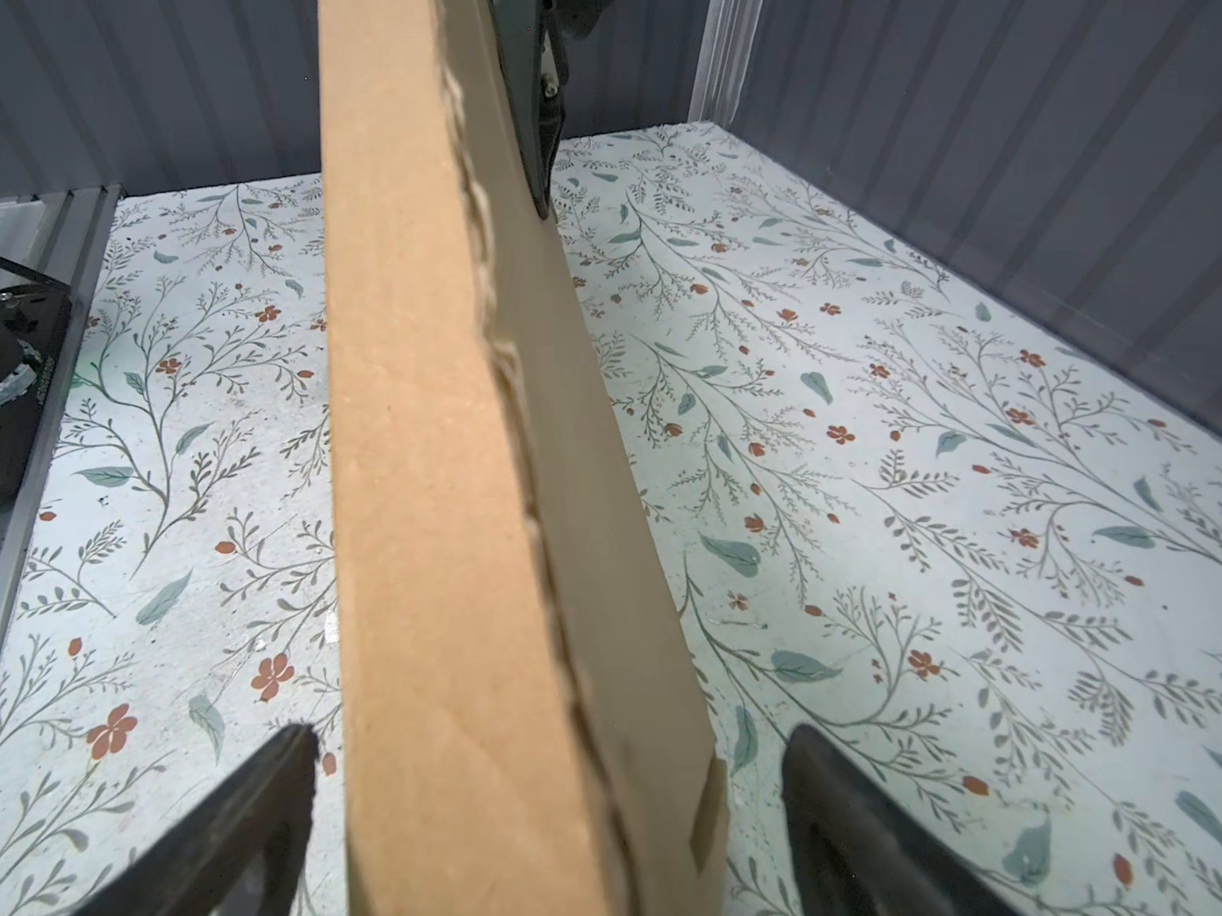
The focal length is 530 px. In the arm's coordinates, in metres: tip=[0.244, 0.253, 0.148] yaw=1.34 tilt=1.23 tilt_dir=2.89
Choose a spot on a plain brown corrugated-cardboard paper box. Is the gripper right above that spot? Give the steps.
Plain brown corrugated-cardboard paper box: at (460, 661)
Going straight down, the gripper lands at: (544, 752)
Gap right in the picture: about -0.014 m
Gap up in the picture: about 0.004 m
Picture right, in the arm's axes = (cos(yaw), sin(yaw)) = (cos(1.34), sin(1.34)) = (0.229, 0.973)
Picture up, in the arm's axes = (-sin(yaw), cos(yaw)) = (-0.973, 0.229)
Move = gap right * picture right + gap up * picture up = -0.014 * (0.229, 0.973) + 0.004 * (-0.973, 0.229) = (-0.007, -0.013) m
Goal = tip + move = (0.244, 0.253) + (-0.007, -0.013) = (0.237, 0.240) m
Distance to move = sqrt((-0.007)^2 + (-0.013)^2) = 0.015 m
Lined up (within 0.02 m)? 0.015 < 0.02, so yes
